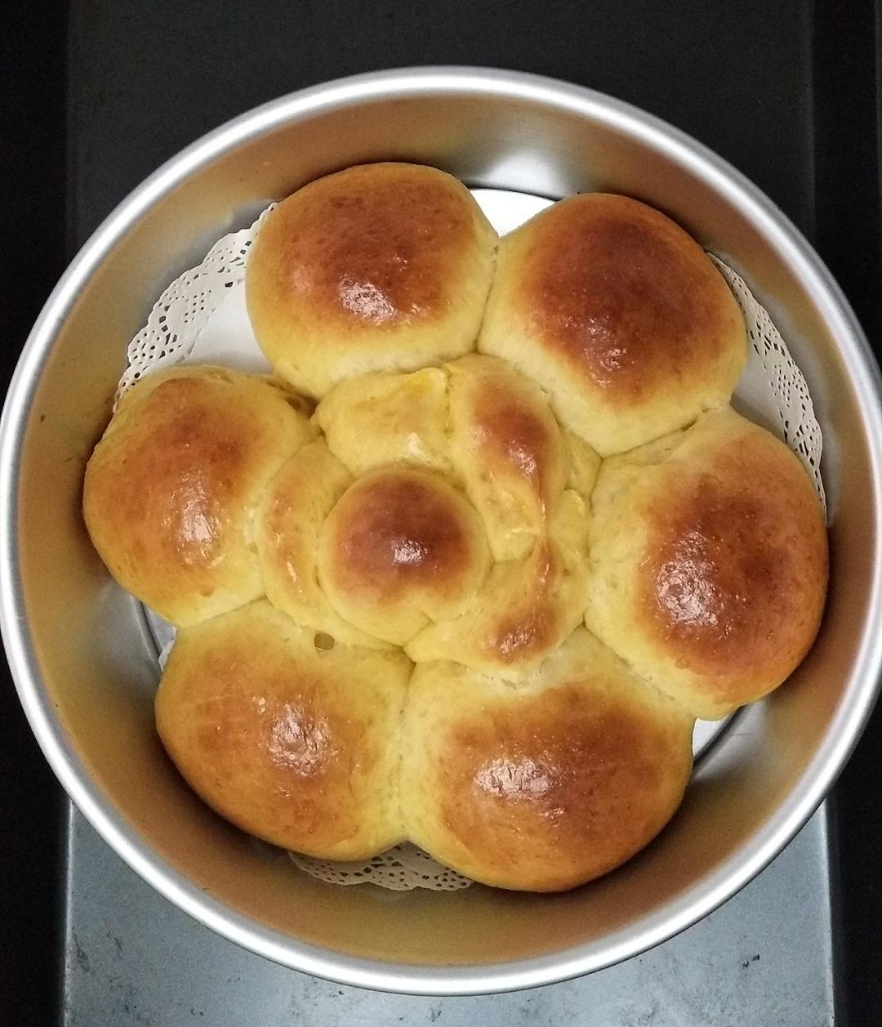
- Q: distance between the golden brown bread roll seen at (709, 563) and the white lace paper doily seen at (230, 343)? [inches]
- Roughly 6.4 inches
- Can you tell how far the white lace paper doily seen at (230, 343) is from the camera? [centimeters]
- Roughly 46.9 centimeters
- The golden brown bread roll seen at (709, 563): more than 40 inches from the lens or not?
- No
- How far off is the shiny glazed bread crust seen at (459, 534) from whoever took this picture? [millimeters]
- Roughly 399 millimeters
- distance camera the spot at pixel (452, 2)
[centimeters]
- Roughly 50.8 centimeters
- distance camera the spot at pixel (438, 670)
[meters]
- Roughly 0.418 meters
